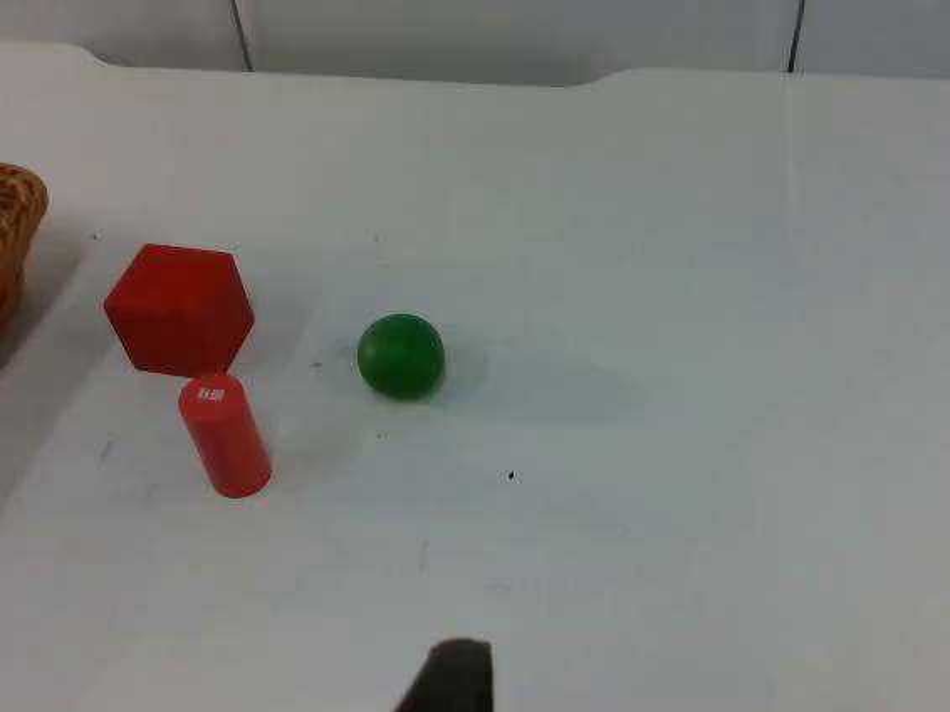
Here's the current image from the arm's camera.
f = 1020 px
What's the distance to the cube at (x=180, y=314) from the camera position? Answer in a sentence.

The distance between the lens and the cube at (x=180, y=314) is 50.7 cm.

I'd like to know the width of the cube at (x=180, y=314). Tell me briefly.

For the cube at (x=180, y=314), the width is 7.7 cm.

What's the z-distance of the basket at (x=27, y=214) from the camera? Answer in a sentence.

The image puts the basket at (x=27, y=214) at a depth of 54.2 cm.

